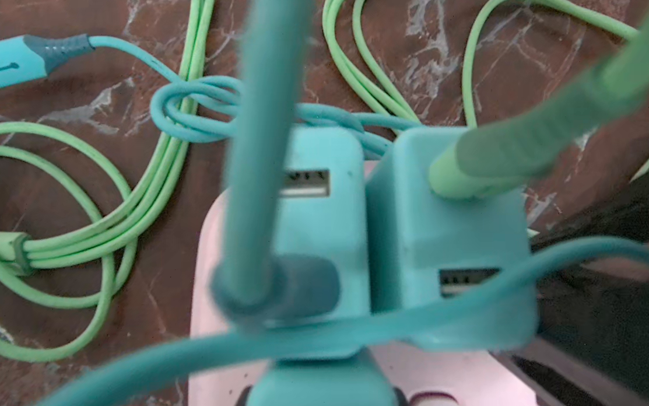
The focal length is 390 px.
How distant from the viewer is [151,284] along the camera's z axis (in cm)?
14.5

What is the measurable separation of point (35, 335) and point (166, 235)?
0.177 feet

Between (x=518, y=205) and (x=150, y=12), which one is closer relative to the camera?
(x=518, y=205)

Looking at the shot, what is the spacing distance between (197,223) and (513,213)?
113 millimetres

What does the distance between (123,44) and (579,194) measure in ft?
0.620

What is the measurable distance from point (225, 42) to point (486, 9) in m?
0.113

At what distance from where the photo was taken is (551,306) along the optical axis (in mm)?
74

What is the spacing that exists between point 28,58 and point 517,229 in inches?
6.61

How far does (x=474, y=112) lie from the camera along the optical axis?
161 millimetres

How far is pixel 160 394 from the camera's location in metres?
0.139

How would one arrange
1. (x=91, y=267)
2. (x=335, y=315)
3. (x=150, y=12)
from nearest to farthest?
(x=335, y=315)
(x=91, y=267)
(x=150, y=12)

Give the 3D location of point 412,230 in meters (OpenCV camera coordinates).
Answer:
(0.016, 0.005, 0.073)

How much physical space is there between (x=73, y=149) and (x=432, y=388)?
0.151 meters

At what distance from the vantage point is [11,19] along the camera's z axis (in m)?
0.165

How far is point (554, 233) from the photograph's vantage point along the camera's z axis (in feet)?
0.319

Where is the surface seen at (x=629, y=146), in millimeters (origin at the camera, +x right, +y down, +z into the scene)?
(126, -22, 159)

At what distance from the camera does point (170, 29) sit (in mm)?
165

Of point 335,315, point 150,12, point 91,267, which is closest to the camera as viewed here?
point 335,315

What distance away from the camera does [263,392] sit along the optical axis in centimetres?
6.6

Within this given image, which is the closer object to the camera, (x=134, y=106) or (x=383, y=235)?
(x=383, y=235)

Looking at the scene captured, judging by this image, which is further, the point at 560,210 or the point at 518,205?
the point at 560,210

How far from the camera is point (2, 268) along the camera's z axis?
13.4cm

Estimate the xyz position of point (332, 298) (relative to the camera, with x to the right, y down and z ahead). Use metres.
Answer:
(0.002, 0.015, 0.068)
